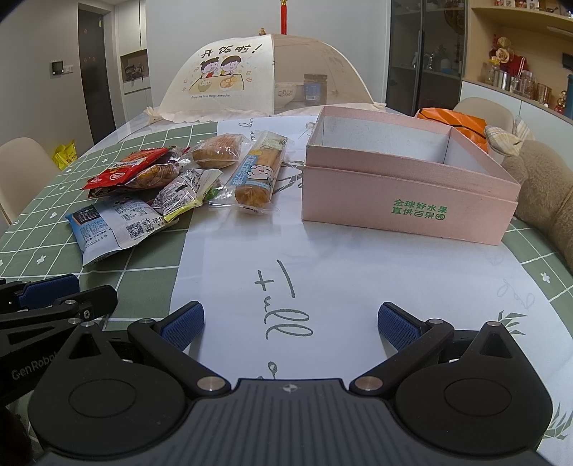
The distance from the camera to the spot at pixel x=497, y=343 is 6.5 centimetres.
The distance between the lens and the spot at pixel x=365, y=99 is 72.1 centimetres.
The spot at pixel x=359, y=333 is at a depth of 14.5 centimetres.
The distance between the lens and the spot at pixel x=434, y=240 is 21.1 centimetres.
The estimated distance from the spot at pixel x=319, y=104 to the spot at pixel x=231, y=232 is 62.8 centimetres.
